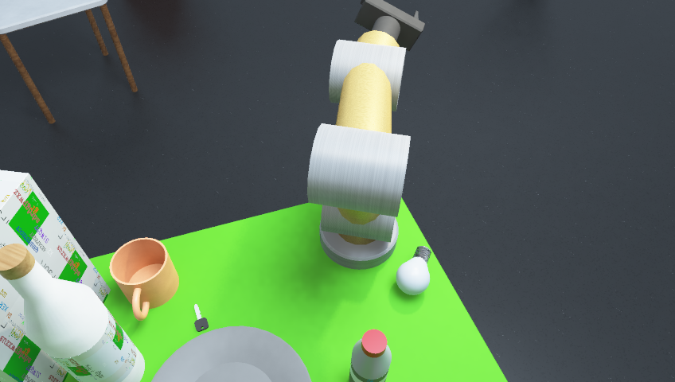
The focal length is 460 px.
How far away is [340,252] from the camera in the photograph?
0.76 meters

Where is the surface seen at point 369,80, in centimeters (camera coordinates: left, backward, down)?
(-4.8, -68.6, -16.3)

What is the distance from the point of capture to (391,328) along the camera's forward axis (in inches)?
28.17

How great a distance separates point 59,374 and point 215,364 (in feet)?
0.69

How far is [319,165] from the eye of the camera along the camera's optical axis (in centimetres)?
54.5

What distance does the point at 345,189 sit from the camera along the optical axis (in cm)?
54.9

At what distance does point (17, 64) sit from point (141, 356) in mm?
1686

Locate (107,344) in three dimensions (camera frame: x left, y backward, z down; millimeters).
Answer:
(276, -557, 184)

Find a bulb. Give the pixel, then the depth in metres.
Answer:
(415, 272), 0.720 metres

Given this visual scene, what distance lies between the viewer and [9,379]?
0.56 metres

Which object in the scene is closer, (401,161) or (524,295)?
(401,161)

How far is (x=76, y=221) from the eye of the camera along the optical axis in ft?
5.60

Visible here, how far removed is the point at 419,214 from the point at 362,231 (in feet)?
3.53

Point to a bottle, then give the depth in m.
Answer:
(71, 322), 0.498 m

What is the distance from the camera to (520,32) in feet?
8.67

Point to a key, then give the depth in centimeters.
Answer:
(200, 321), 71.3 centimeters

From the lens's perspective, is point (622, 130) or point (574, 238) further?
point (622, 130)

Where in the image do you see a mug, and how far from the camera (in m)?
[141,267], 0.769 m

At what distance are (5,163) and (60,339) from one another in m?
1.77

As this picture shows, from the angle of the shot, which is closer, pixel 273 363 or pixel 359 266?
pixel 273 363

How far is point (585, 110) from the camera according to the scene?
2196 millimetres
